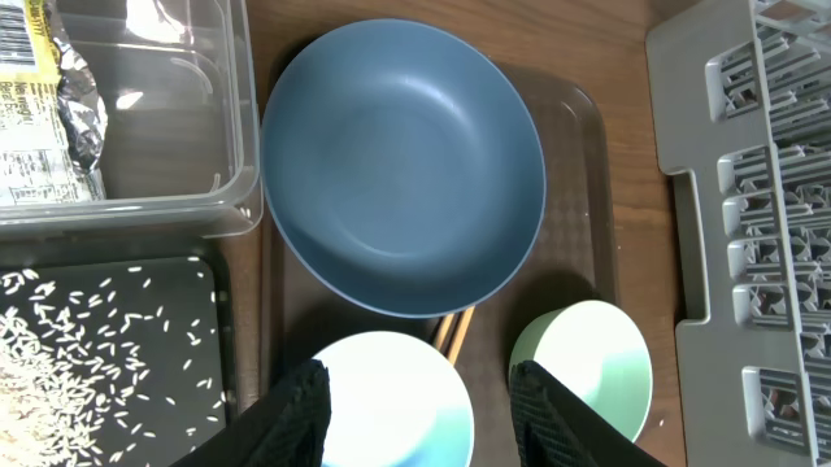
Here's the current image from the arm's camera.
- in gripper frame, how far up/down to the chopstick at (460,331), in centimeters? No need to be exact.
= down: 14
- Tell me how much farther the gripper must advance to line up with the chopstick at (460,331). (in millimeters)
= 188
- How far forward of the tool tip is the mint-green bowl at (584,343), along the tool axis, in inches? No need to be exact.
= 8
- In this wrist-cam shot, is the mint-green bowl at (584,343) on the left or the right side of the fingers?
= right
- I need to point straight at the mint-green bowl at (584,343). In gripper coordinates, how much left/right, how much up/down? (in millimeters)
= right: 144; down: 172
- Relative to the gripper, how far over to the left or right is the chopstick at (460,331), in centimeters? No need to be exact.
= right: 3
